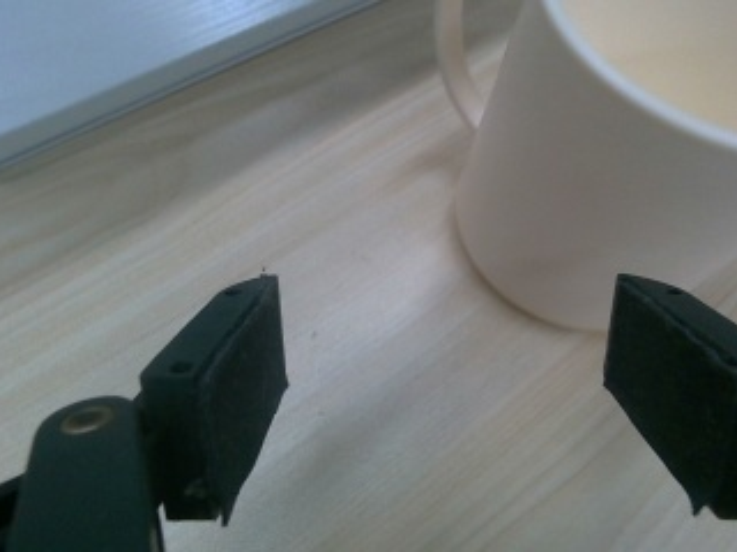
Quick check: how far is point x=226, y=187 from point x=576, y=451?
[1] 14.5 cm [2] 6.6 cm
1
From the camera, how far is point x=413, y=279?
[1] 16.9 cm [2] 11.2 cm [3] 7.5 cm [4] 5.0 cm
1
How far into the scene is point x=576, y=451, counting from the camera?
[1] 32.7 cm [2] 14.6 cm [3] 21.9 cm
2
